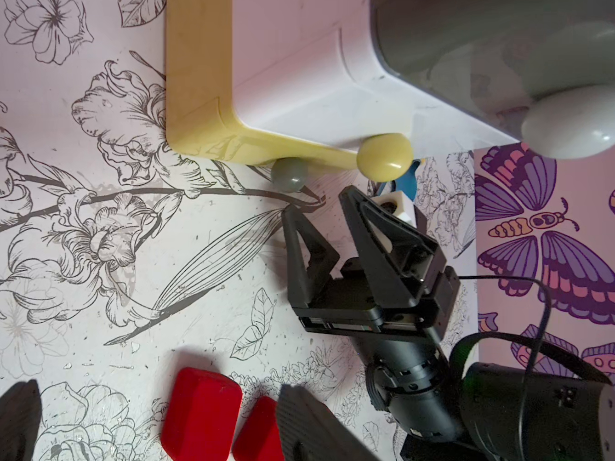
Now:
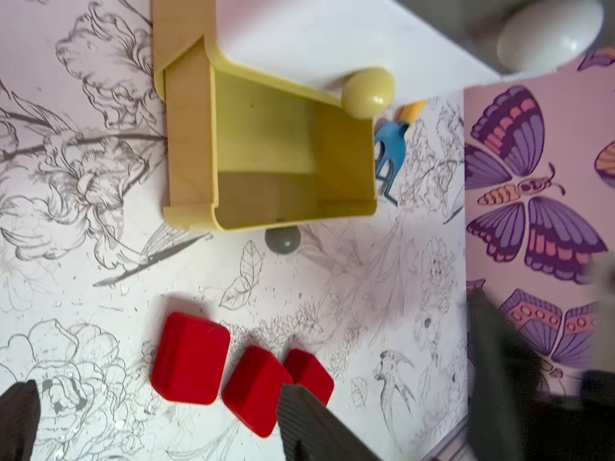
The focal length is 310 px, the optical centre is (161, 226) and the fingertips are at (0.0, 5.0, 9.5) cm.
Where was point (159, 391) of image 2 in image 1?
[169, 451]
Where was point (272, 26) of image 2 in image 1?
[291, 104]
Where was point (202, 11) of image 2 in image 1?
[217, 74]
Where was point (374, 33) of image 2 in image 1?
[394, 109]
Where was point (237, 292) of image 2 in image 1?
[248, 341]
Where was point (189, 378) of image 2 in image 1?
[200, 434]
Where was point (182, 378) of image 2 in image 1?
[193, 434]
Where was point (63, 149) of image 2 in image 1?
[76, 208]
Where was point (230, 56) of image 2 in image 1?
[246, 122]
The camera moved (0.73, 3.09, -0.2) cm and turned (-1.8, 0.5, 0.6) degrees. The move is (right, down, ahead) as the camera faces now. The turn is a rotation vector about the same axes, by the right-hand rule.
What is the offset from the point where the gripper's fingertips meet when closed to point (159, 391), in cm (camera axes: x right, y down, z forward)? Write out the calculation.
Same point in image 1: (169, 451)
Lens distortion: small
With the camera's turn undone = (169, 451) rotated by (1.8, -0.5, -0.6) degrees = (168, 436)
Shift in y = 436 - 391 = 45 px
Pixels from centre = 436 - 226 = 210 px
Depth = (focal length * move down - pixels from centre * move ahead) / shift = (310 * 3.09 - 210 * (-0.2)) / 45 = (957.9 - (-42)) / 45 = 999.9 / 45 = 22.2 cm
Right of the camera ~ -0.1 cm
Down from the camera ~ 11.1 cm
Offset = (right, down, depth) - fingertips = (-0.1, 11.1, 22.2) - (0.0, 5.0, 9.5) = (-0.1, 6.1, 12.7) cm
Between the fingers? no
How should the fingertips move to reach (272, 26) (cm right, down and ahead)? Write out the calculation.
Same point in image 1: (291, 104)
Lens distortion: small, but non-square pixels can throw off triangulation
Depth ~ 14.9 cm
Right of the camera ~ 5.4 cm
Down from the camera ~ -9.0 cm
Offset = (right, down, depth) - fingertips = (5.4, -9.0, 14.9) - (0.0, 5.0, 9.5) = (5.4, -14.0, 5.4) cm
Between the fingers? no
